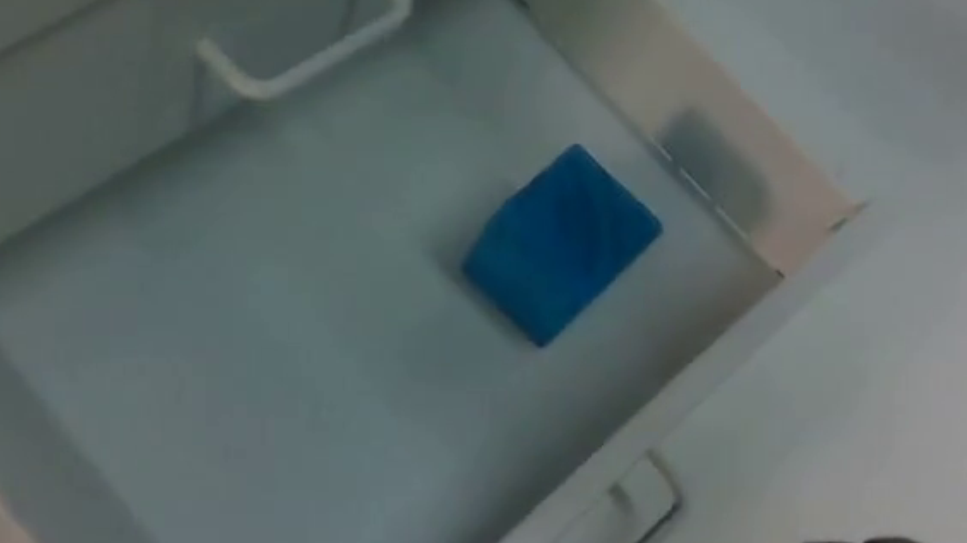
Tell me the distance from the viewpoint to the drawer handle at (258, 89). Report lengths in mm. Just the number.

324

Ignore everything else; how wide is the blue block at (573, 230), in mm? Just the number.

70

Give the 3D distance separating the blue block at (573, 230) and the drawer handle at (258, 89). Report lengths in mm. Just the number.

143

